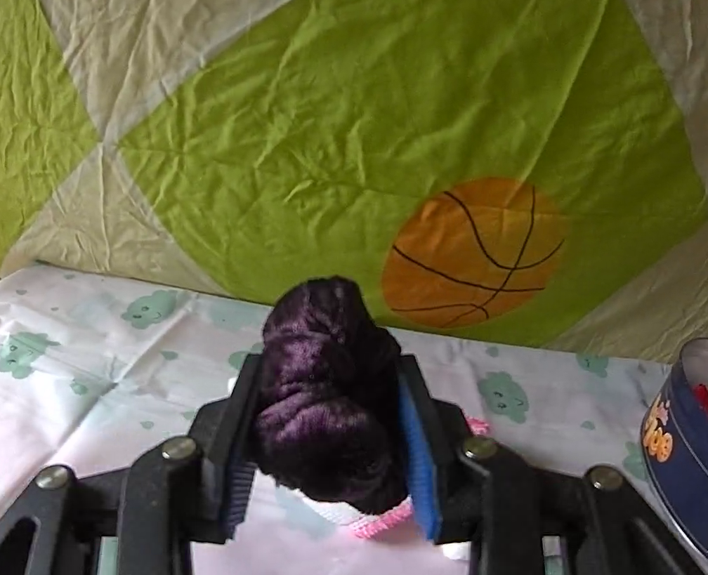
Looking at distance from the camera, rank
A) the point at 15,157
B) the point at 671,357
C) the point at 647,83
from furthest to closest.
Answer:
the point at 671,357
the point at 15,157
the point at 647,83

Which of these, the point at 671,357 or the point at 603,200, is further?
the point at 671,357

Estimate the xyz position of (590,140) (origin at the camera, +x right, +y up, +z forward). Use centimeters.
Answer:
(18.4, 10.9, 28.1)

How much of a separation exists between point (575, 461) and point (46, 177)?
1.644 feet

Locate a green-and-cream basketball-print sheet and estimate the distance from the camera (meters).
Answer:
[343,96], 0.279 meters

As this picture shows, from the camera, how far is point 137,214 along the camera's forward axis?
331 millimetres

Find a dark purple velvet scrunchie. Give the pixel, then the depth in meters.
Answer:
(325, 412), 0.091 meters

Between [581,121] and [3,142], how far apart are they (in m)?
0.53

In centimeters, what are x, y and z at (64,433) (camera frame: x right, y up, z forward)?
(-16.5, -8.8, 19.7)

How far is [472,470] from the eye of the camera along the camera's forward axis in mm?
73

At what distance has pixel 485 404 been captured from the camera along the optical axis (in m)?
0.31

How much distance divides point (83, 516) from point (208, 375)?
231 millimetres

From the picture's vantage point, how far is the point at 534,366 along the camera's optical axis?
1.188 ft

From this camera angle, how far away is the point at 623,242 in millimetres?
326

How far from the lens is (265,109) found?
28.5 cm

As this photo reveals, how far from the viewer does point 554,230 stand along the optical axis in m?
0.32

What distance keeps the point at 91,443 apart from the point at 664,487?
359mm

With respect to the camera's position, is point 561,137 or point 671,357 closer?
point 561,137

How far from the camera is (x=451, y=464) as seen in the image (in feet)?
0.24
